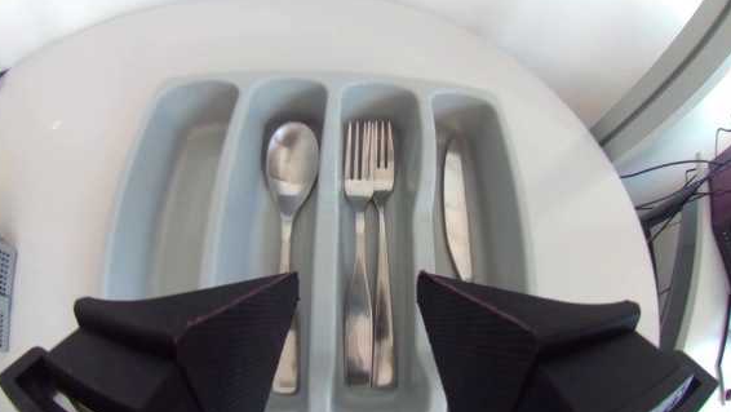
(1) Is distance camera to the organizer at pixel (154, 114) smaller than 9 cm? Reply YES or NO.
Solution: NO
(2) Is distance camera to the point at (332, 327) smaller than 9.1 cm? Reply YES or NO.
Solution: NO
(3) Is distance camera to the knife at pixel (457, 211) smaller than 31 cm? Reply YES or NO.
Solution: YES
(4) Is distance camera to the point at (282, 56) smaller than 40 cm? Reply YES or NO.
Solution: YES
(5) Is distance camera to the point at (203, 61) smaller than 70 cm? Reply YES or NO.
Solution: YES
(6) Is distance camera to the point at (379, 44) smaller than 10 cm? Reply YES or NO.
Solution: NO
